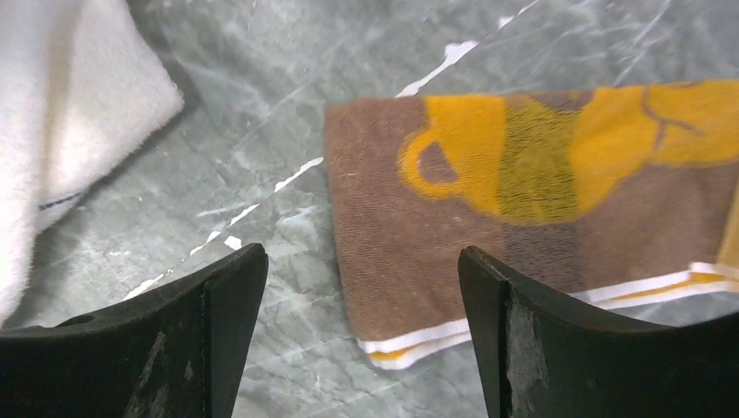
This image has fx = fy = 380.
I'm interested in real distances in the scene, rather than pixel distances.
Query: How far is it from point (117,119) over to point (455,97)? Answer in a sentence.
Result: The 3D distance between point (117,119) and point (455,97) comes to 6.4 inches.
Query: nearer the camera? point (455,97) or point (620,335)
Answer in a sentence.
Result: In the depth comparison of point (455,97) and point (620,335), the closer one is point (620,335).
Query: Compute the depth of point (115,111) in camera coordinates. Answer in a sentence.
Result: Relative to the camera, point (115,111) sits at a depth of 6.6 inches.
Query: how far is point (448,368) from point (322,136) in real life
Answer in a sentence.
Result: The distance separating point (322,136) and point (448,368) is roughly 5.8 inches.
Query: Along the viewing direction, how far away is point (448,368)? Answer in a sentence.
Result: The distance from the camera to point (448,368) is 8.5 inches.
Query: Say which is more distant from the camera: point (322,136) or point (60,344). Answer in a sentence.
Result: In terms of distance to the camera, between point (322,136) and point (60,344) the larger belongs to point (322,136).
